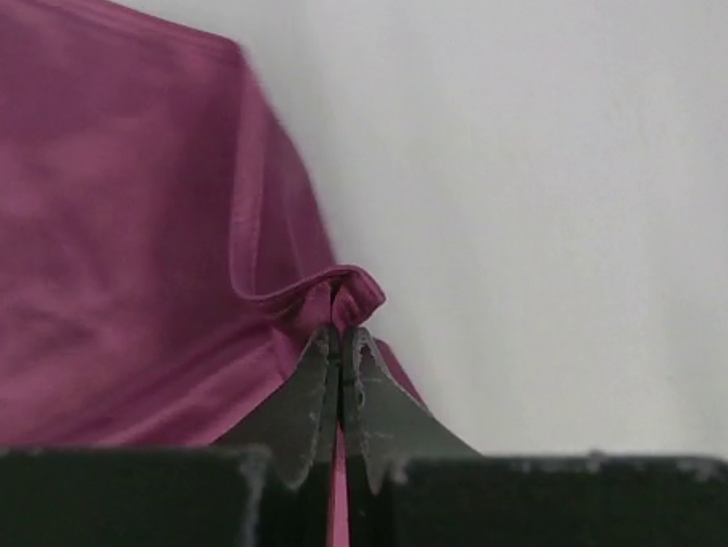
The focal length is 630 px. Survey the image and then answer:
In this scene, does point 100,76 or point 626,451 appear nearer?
point 100,76

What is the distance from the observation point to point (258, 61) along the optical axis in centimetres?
25.5

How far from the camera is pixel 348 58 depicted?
0.262 metres

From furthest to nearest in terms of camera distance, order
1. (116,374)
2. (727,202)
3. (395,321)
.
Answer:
(727,202), (395,321), (116,374)

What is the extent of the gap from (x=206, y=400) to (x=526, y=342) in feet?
0.438

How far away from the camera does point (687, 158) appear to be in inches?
11.30

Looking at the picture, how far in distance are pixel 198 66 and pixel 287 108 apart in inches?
1.55

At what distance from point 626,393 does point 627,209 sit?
0.081 metres

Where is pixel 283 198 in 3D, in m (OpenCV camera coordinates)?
(-0.032, -0.029, 0.242)

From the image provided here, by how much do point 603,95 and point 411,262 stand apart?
0.118 meters

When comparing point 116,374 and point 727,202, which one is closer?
point 116,374

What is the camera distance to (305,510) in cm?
4.5

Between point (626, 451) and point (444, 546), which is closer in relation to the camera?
point (444, 546)

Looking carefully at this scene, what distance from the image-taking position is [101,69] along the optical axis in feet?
0.797

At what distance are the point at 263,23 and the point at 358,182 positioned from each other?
0.076 meters

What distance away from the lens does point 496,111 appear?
0.272 m

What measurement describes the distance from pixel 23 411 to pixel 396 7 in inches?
8.63

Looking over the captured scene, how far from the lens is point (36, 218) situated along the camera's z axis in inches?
9.08

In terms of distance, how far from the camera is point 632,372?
0.902 ft

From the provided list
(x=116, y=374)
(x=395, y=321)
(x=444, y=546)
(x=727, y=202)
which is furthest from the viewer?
(x=727, y=202)

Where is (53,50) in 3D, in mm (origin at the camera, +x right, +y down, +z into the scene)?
(-122, -88, 240)

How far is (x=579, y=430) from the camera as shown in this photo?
0.882 ft

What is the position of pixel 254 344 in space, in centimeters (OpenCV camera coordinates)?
(-4.1, 2.6, 23.4)
